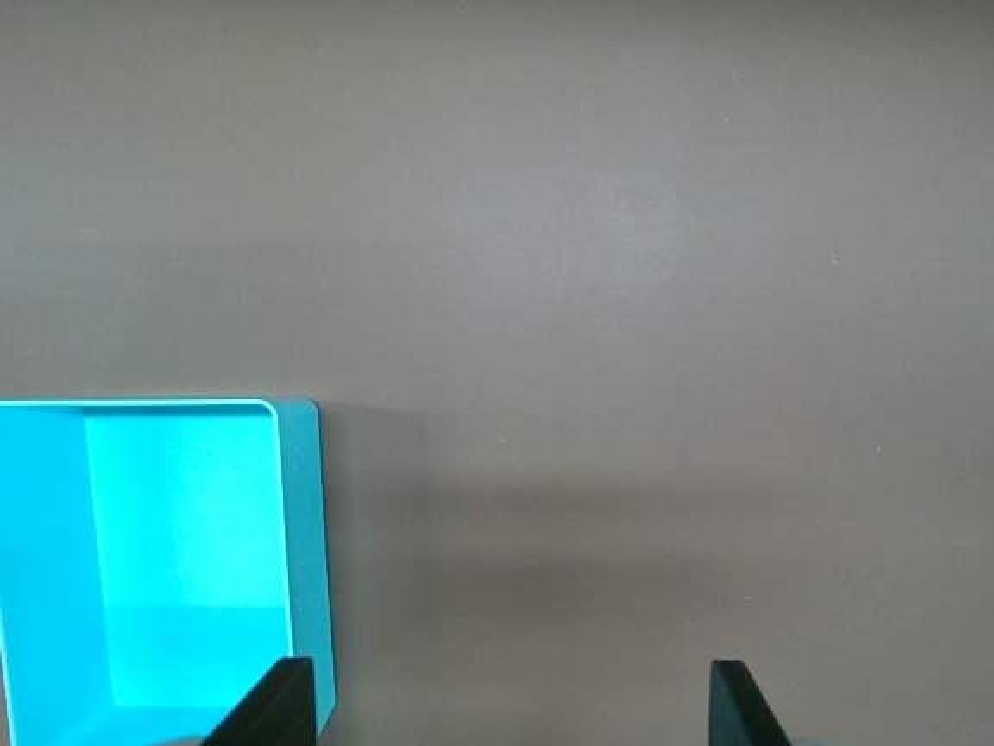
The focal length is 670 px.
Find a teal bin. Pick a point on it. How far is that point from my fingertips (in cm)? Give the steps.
Where the fingertips would meet: at (515, 674), depth ≈ 16.4 cm
Teal bin: at (163, 525), depth ≈ 62.1 cm
Forward = object depth - fingertip depth = 62.1 - 16.4 = 45.7 cm
Right of the fingertips ≈ -35.9 cm
Down from the fingertips ≈ 3.5 cm
Straight-line distance = √(forward² + right² + down²) = √(45.7² + (-35.9)² + 3.5²) = 58.2 cm
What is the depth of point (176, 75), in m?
0.563
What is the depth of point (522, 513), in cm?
61.2
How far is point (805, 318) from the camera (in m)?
0.575
